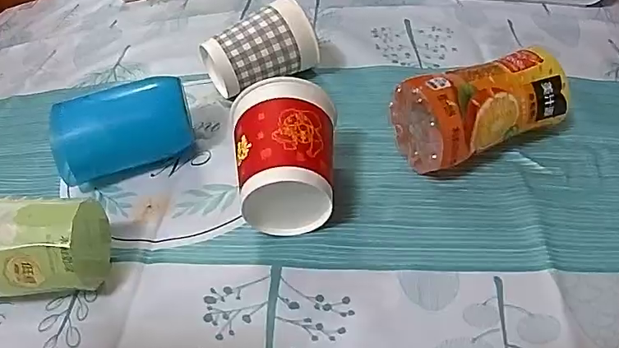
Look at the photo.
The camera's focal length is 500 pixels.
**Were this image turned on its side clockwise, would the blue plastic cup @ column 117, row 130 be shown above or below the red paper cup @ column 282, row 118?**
above

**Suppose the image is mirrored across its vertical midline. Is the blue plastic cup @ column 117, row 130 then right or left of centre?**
right

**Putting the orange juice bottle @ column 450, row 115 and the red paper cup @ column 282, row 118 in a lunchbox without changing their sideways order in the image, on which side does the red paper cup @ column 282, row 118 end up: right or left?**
left

